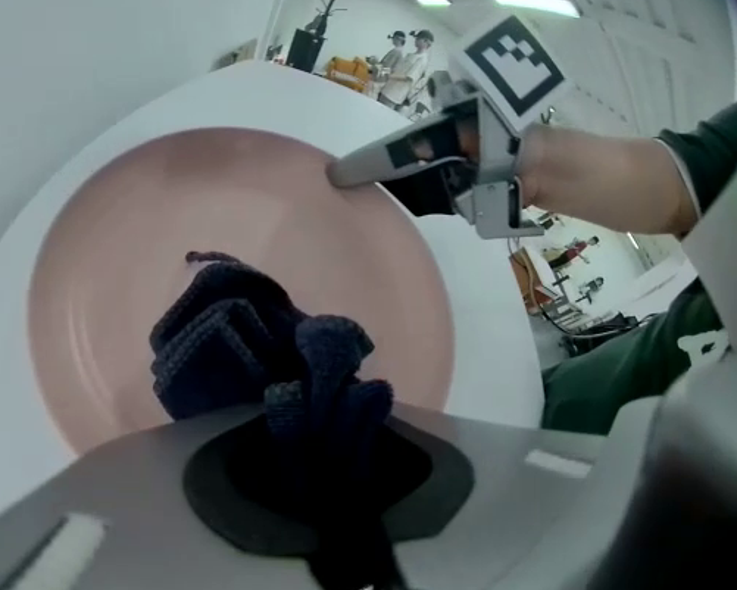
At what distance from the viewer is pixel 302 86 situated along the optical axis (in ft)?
1.191

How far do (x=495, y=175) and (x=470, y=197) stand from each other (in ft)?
0.094

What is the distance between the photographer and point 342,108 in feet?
1.256

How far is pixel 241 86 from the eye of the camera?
0.851 ft

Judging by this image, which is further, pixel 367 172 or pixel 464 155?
pixel 367 172

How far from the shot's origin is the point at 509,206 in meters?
0.174

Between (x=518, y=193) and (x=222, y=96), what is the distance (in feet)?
1.358

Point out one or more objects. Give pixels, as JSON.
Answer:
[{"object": "dark blue knitted cloth", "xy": [284, 355]}]

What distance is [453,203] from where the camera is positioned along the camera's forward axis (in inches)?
7.43

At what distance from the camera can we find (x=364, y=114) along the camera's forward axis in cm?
42.1

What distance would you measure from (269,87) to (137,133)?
290mm

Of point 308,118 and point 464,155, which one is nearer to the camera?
point 464,155

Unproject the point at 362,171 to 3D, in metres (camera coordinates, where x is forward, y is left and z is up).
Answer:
(0.169, 0.002, 0.102)

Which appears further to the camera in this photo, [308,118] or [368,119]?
[368,119]

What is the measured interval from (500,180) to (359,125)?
1.134 ft

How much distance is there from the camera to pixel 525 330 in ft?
1.133

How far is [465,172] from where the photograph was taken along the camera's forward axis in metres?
0.161

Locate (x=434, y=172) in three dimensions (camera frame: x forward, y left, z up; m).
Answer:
(0.175, -0.059, 0.102)
